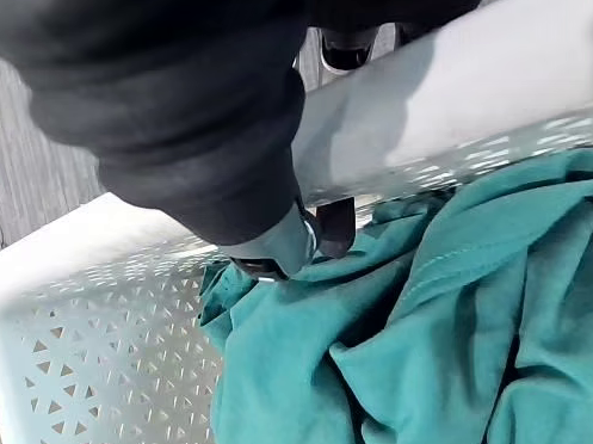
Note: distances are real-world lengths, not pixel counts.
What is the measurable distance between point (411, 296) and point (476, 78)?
0.065 metres

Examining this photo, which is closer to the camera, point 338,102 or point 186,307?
point 338,102

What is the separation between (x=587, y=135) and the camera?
85 millimetres

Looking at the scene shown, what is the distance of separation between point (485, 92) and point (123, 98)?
60mm

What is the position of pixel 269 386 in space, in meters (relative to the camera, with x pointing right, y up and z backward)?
(-0.011, -0.063, -0.138)

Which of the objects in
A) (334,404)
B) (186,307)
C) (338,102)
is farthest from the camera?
(186,307)

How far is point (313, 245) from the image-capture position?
3.84 inches

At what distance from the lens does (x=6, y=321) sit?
0.525 ft

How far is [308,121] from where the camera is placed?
3.14 inches

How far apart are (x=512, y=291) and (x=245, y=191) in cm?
8.7

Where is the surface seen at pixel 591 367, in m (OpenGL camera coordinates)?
(0.077, -0.038, -0.096)

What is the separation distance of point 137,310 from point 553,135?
0.710 feet

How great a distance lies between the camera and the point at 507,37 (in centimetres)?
6.1

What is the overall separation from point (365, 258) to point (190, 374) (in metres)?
0.163

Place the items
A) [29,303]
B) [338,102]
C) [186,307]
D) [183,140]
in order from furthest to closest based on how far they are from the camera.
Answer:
1. [186,307]
2. [29,303]
3. [338,102]
4. [183,140]

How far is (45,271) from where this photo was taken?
5.53 inches

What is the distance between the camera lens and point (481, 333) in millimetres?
108

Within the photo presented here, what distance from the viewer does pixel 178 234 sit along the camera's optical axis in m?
0.108

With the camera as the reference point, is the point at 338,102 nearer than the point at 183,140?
No

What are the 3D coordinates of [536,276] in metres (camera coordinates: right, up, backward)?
(0.067, -0.015, -0.102)

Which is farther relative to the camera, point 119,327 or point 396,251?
point 119,327

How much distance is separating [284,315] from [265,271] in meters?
0.048

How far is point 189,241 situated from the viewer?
11.6 cm
